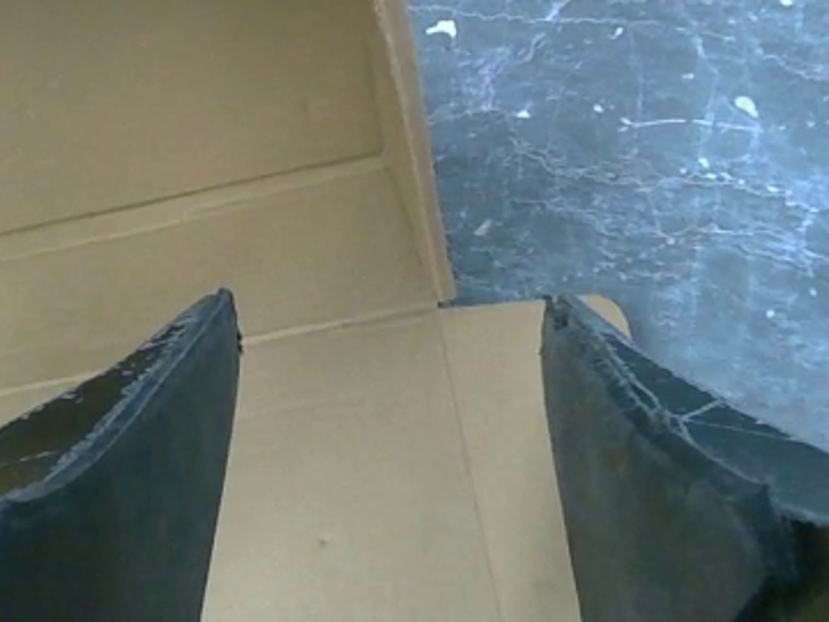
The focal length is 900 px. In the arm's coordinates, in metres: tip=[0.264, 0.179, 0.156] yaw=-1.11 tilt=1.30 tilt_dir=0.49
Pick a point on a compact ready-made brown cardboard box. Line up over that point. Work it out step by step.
Compact ready-made brown cardboard box: pixel (37, 49)
Where the gripper would land: (438, 449)
Offset right in the picture ≈ -0.092 m
Offset up in the picture ≈ 0.082 m
Picture right, in the arm's axes = (cos(yaw), sin(yaw)) = (cos(-1.11), sin(-1.11)) = (0.445, -0.896)
Picture up, in the arm's axes = (-sin(yaw), cos(yaw)) = (0.896, 0.445)
Move = offset right × picture right + offset up × picture up = -0.092 × (0.445, -0.896) + 0.082 × (0.896, 0.445) = (0.033, 0.119) m
New position = tip + move = (0.264, 0.179) + (0.033, 0.119) = (0.297, 0.298) m
Distance to move = √(0.033² + 0.119²) = 0.123 m
Already lined up (within 0.02 m)? 0.123 ≥ 0.02, so no
